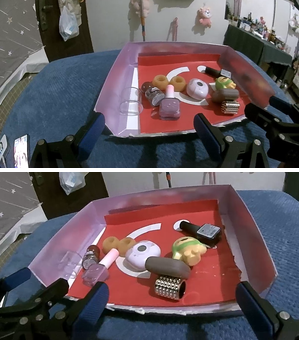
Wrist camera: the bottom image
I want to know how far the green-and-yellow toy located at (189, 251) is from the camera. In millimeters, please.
approx. 191 mm
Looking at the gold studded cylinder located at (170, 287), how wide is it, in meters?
approx. 0.035 m
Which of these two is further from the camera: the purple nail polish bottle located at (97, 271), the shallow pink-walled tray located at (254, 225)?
the purple nail polish bottle
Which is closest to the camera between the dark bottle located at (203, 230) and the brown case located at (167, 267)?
the brown case
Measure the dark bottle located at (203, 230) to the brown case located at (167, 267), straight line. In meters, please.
approx. 0.102 m
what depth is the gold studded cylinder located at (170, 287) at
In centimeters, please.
approx. 16.3 cm
